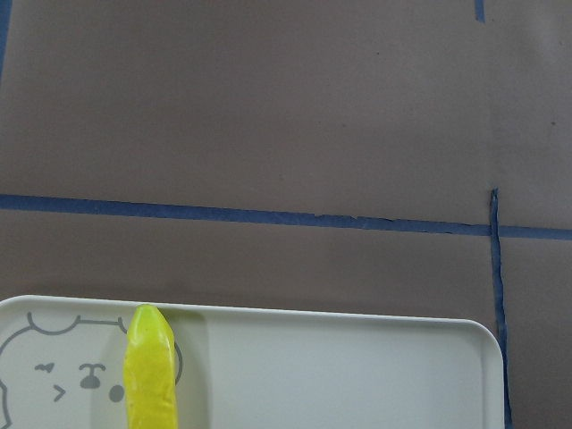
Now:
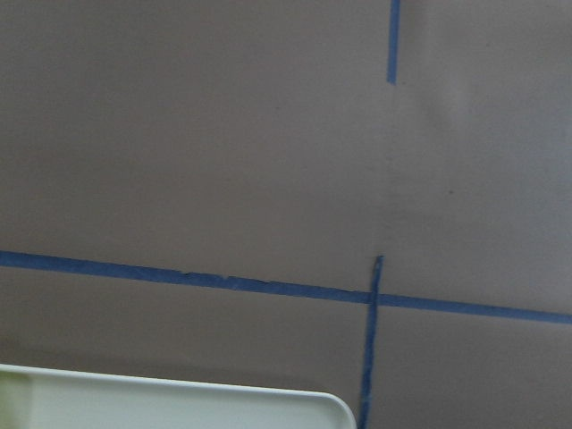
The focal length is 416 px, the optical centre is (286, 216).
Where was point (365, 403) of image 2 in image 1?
[503, 330]
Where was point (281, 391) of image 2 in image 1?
[424, 320]
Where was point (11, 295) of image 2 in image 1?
[173, 244]
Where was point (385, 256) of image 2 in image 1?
[500, 190]
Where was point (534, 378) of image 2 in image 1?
out of view
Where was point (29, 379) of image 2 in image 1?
[200, 318]
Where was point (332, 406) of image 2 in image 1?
[473, 332]
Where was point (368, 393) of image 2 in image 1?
[503, 321]
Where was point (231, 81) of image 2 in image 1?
[335, 35]
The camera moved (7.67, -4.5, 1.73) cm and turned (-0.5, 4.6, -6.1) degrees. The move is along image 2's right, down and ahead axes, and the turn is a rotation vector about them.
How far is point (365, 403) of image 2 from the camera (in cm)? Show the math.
In image 1: (503, 330)
Lens distortion: small
Without the rotation = (503, 330) rotated by (0.5, -4.6, 6.1) degrees = (449, 342)
Shift in x = 449 - 365 = 84 px
Pixels from centre = 449 - 286 = 163 px
Depth = (focal length * move right - pixels from centre * move ahead) / shift = (416 * 7.67 - 163 * 1.73) / 84 = (3190.72 - 281.99) / 84 = 2908.73 / 84 = 34.6 cm
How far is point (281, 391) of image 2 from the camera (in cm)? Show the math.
In image 1: (424, 320)
Lens distortion: small
Without the rotation = (424, 320) rotated by (0.5, -4.6, 6.1) degrees = (376, 326)
Shift in x = 376 - 281 = 95 px
Pixels from centre = 376 - 286 = 90 px
Depth = (focal length * move right - pixels from centre * move ahead) / shift = (416 * 7.67 - 90 * 1.73) / 95 = (3190.72 - 155.7) / 95 = 3035.02 / 95 = 31.9 cm
